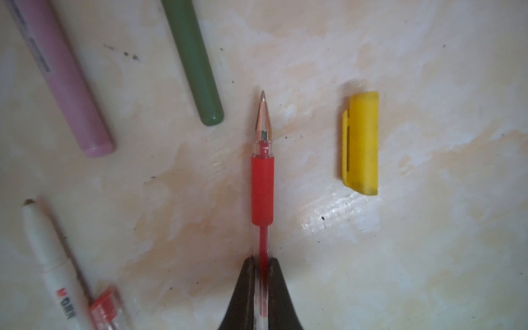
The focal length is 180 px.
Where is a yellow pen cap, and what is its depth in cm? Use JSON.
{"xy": [360, 143], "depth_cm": 7.9}
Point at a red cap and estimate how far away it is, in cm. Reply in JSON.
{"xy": [104, 310], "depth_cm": 9.3}
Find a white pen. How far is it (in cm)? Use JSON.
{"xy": [48, 257], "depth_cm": 8.5}
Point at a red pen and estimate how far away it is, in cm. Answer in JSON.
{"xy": [262, 188], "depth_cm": 8.1}
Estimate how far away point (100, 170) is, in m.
0.085
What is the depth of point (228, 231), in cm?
9.3
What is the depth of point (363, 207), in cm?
9.4
